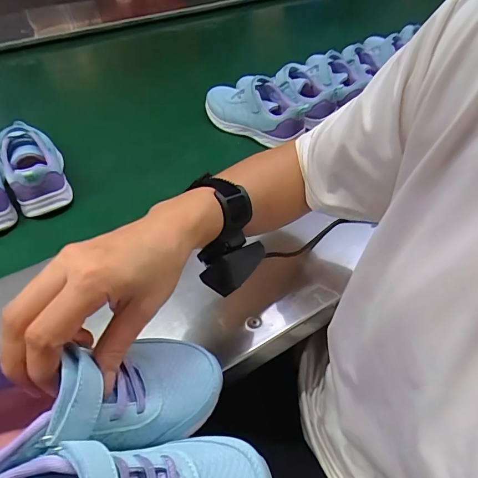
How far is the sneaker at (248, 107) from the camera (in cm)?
69.0
